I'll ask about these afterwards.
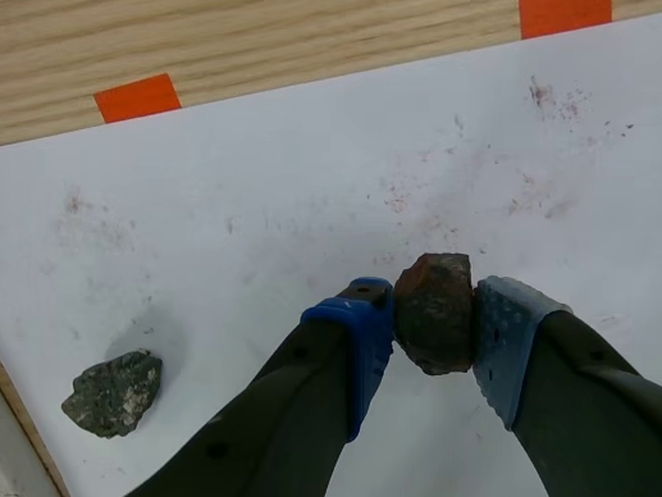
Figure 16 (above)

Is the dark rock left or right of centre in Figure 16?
left
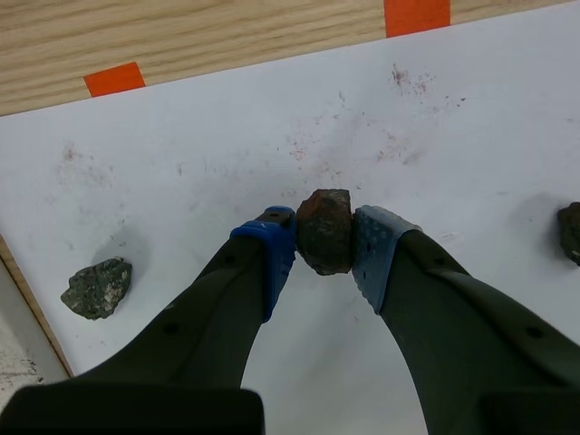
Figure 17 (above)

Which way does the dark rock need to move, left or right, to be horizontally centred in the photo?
right
